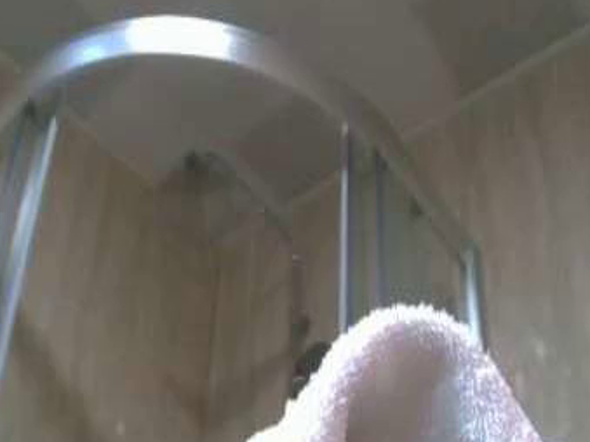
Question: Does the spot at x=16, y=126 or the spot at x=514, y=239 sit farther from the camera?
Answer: The spot at x=514, y=239, I'd say.

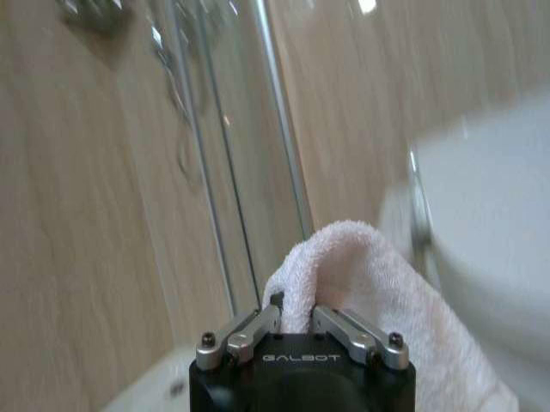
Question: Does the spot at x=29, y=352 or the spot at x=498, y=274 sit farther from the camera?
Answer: The spot at x=29, y=352, I'd say.

